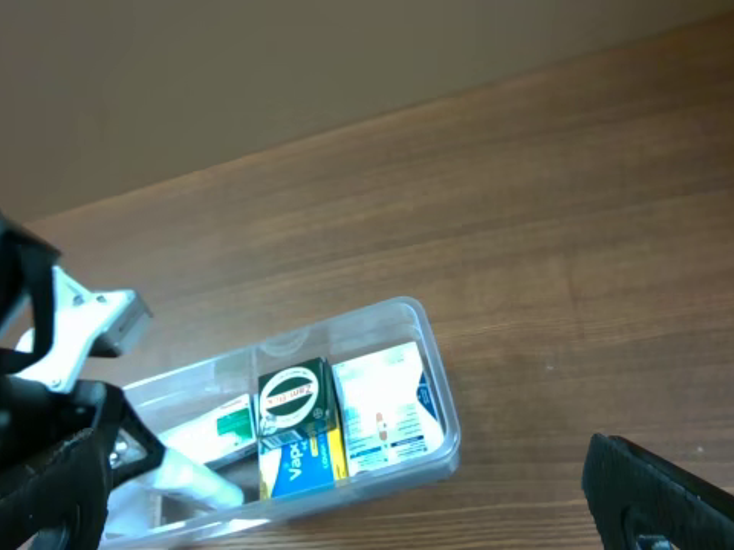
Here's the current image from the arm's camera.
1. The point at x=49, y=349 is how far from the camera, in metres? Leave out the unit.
0.285
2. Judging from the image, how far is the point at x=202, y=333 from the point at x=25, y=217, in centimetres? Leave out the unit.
48.3
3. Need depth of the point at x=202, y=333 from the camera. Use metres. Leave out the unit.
0.575
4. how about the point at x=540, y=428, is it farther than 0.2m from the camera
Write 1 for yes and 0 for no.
1
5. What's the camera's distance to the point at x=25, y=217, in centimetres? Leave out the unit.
81.9
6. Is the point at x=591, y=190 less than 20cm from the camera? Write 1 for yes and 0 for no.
0
